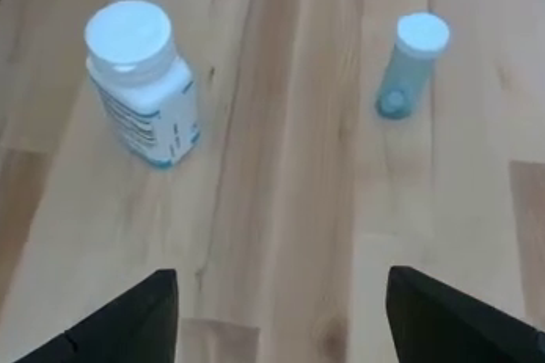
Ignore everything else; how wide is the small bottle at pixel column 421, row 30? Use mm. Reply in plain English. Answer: The breadth of the small bottle at pixel column 421, row 30 is about 22 mm.
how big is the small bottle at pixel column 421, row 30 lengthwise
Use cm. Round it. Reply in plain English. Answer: The overall length of the small bottle at pixel column 421, row 30 works out to 6 cm.
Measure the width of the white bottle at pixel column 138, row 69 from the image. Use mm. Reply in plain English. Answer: The real-world width of the white bottle at pixel column 138, row 69 is close to 45 mm.
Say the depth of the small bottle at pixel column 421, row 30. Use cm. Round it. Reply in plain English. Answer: The small bottle at pixel column 421, row 30 lies at roughly 26 cm from the camera.
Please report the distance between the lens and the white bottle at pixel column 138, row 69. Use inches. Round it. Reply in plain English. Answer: The white bottle at pixel column 138, row 69 is at a depth of 9 in.
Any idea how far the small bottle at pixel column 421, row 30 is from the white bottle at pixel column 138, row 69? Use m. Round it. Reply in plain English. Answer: As the crow flies, the small bottle at pixel column 421, row 30 to the white bottle at pixel column 138, row 69 is 0.14 m.
